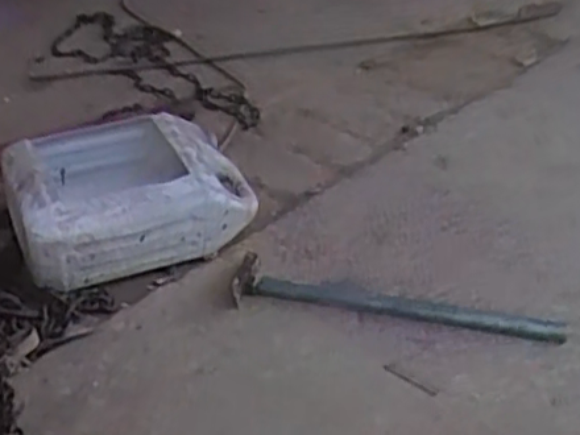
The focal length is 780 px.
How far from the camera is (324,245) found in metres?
1.190

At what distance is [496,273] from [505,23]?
0.848 meters

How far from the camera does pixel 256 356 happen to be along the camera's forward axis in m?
1.025

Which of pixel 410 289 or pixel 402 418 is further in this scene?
pixel 410 289

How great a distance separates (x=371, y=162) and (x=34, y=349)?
67.2 centimetres

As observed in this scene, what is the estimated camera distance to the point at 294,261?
3.894 feet

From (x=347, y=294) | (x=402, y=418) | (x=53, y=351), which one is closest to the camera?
(x=402, y=418)

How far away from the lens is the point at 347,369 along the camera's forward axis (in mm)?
999

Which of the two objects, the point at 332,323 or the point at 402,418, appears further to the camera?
the point at 332,323

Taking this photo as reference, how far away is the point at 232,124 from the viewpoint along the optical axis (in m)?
1.620

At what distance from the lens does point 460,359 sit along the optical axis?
1017 mm

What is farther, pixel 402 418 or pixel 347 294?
pixel 347 294

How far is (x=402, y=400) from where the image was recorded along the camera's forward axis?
3.169 ft

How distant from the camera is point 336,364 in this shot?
3.324ft

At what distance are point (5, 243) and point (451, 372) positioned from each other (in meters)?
0.701

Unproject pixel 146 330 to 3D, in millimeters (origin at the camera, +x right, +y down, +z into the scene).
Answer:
(-195, 154, 1060)

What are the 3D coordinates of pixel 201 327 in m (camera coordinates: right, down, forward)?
(-0.120, 0.148, 1.046)

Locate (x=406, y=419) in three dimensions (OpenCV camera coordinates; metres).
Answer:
(0.140, 0.242, 0.936)

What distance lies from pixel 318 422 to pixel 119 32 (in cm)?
161.6

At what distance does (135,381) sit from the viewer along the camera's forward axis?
3.305 ft

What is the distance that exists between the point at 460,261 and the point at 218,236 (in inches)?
13.99

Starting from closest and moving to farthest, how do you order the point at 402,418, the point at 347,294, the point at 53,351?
the point at 402,418
the point at 53,351
the point at 347,294

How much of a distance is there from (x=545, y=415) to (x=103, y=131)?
2.549 feet
